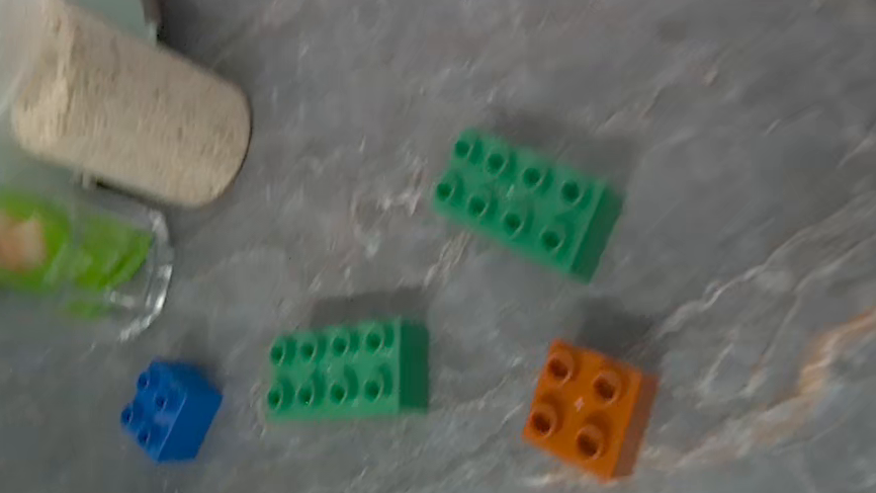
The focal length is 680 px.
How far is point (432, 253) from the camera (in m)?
0.27
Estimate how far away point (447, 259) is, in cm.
26.9
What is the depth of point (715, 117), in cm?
23.1
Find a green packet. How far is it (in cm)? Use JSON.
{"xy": [8, 235], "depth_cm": 31.1}
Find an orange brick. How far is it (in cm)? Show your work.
Location: (588, 416)
Endpoints: (534, 393), (644, 431)
Span in pixels = sqrt((644 - 534)**2 + (431 - 393)**2) = 116 px
Physical span ~ 3.5 cm
Depth = focal length * physical span / span in pixels = 680 * 3.5 / 116 = 20.5 cm
